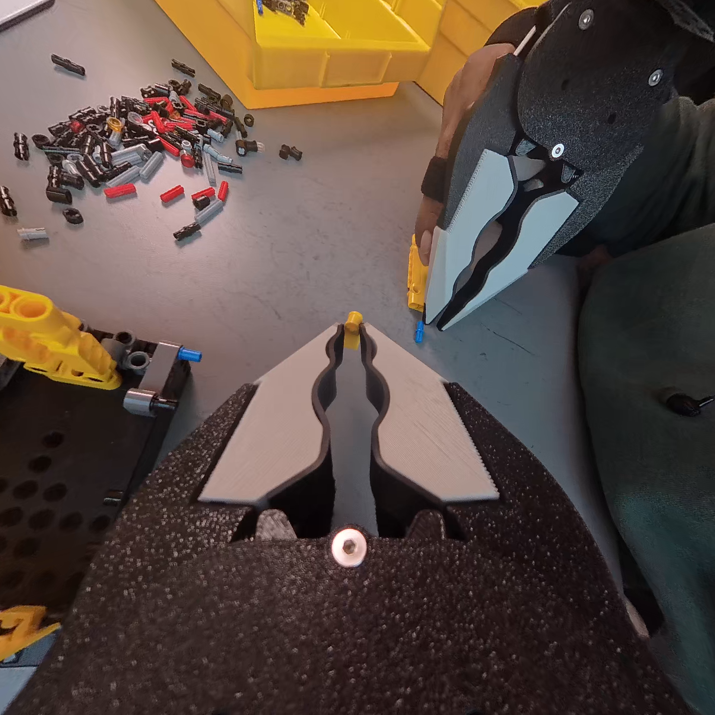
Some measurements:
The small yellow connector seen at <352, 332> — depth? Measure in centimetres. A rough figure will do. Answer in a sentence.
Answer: The z-distance from the camera to the small yellow connector seen at <352, 332> is 15 centimetres.
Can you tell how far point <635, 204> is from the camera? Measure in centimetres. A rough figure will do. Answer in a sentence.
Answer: From where the picture was taken, point <635, 204> is about 28 centimetres away.
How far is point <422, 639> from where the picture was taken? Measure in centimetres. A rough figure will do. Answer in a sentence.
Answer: Point <422, 639> sits 4 centimetres from the camera.
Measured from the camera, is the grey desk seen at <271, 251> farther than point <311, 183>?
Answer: no
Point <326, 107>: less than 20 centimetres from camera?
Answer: no
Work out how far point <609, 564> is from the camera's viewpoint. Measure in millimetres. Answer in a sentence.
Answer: The distance between the lens and point <609, 564> is 195 millimetres.
